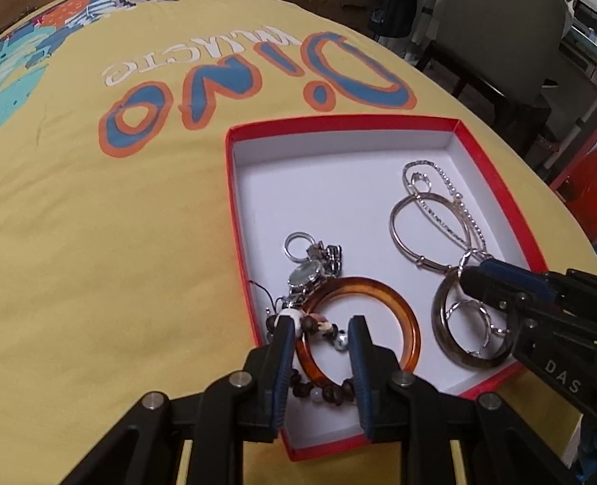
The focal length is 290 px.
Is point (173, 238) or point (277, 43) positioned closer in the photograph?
point (173, 238)

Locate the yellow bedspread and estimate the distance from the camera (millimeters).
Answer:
(90, 261), 163 millimeters

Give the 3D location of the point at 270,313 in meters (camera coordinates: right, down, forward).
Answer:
(-0.017, 0.041, 0.164)

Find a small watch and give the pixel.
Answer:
[305,275]

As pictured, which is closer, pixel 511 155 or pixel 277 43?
pixel 511 155

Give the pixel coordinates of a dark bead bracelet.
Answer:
(321, 395)

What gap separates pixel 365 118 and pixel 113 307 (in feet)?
0.728

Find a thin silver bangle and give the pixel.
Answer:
(398, 232)

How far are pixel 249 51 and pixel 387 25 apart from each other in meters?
1.379

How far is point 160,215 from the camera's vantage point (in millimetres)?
187

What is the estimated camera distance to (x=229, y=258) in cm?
17.9

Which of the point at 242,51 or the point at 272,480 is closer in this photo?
the point at 272,480

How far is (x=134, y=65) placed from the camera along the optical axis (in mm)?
298

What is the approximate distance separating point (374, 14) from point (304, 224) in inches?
63.23

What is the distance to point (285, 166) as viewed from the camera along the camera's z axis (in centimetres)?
21.9

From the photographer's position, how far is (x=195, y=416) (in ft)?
0.225

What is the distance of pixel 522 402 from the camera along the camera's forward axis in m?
0.135

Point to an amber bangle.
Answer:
(401, 313)

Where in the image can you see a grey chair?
[500, 24]

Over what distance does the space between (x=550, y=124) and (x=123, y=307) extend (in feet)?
5.239

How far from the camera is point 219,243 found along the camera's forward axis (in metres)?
0.183

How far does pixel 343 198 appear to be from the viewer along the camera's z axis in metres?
0.209

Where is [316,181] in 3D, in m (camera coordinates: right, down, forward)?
(0.013, -0.046, 0.215)
